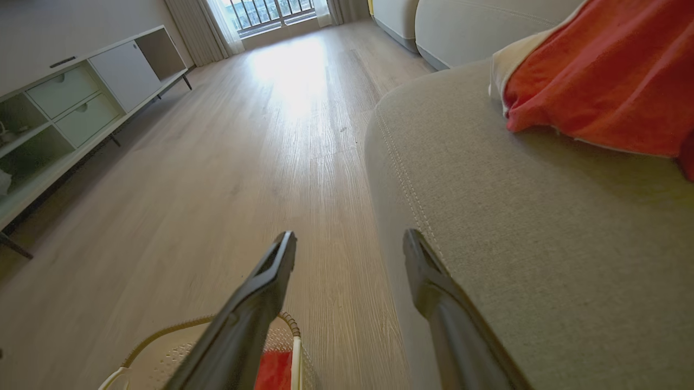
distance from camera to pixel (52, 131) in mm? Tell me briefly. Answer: Pixel (52, 131) appears at a camera distance of 1103 mm.
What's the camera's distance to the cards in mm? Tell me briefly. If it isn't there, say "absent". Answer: absent
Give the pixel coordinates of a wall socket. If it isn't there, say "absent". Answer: absent
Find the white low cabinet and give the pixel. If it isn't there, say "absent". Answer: (81, 92)
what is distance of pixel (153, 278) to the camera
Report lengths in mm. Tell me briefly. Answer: Looking through the camera, pixel (153, 278) is about 738 mm away.
